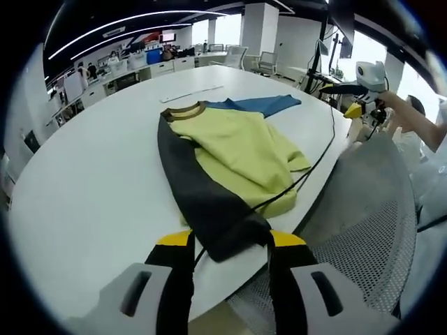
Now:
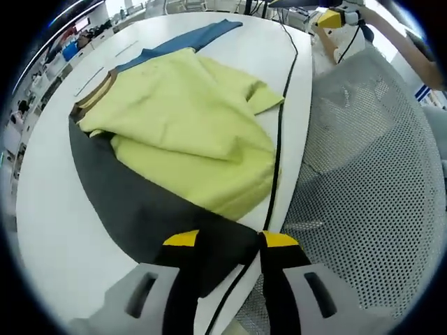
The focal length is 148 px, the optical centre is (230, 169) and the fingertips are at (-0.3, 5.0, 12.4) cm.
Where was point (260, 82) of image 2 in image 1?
[300, 153]
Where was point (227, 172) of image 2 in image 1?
[264, 194]
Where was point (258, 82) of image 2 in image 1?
[299, 152]
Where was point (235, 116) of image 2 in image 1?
[279, 166]
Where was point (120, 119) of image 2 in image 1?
[206, 140]
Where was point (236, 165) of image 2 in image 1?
[270, 193]
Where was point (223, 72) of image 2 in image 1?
[279, 139]
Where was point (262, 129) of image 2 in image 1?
[292, 178]
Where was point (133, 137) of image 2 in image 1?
[213, 154]
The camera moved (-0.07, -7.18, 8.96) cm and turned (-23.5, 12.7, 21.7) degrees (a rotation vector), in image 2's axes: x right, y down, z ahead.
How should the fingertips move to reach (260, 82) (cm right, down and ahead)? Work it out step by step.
Same point in image 1: (300, 153)
Lens distortion: too large to triangulate
Depth ≈ 19.4 cm
Right of the camera ≈ 4.6 cm
Down from the camera ≈ -13.2 cm
Offset = (right, down, depth) - fingertips = (4.6, -13.2, 19.4) - (-0.3, 5.0, 12.4) = (4.9, -18.2, 7.0) cm
Between the fingers? no
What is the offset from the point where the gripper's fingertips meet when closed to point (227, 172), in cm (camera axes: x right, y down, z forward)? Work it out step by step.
Same point in image 1: (264, 194)
Lens distortion: small
Without the rotation = (264, 194) rotated by (23.5, -12.7, -21.7) degrees = (227, 125)
Disparity in y = 125 - 172 = -47 px
Pixels from centre = 125 - 169 = -44 px
Depth = (focal length · move down - pixels from centre · move ahead) / disparity = (148 · (-7.18) - (-44) · 8.96) / (-47) = (-1062.64 - (-394.24)) / (-47) = -668.4 / (-47) = 14.2 cm
Right of the camera = (x - centre x) · depth / focal length = (227 - 230) · 14.2 / 148 = -0.3 cm
Down from the camera = (y - centre y) · depth / focal length = (172 - 169) · 14.2 / 148 = 0.3 cm
Offset = (right, down, depth) - fingertips = (-0.3, 0.3, 14.2) - (-0.3, 5.0, 12.4) = (0.0, -4.7, 1.8) cm
Between the fingers? no
